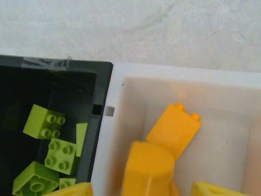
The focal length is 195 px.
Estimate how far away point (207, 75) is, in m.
0.118
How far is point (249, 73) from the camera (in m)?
0.114
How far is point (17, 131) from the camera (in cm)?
20.1
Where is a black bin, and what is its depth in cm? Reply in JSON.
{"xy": [47, 65], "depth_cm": 14.8}
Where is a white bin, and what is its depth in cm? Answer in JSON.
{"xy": [190, 79], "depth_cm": 12.0}
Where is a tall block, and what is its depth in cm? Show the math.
Position in the image: (172, 131)
Edge pixels: (159, 118), (190, 140)
Size in pixels = sqrt((190 - 159)^2 + (140 - 118)^2) = 38 px
Actual size: about 3.1 cm
Depth = focal length * actual size / size in pixels = 195 * 3.1 / 38 = 15.9 cm
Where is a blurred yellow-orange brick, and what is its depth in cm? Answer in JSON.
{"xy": [145, 182], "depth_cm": 11.5}
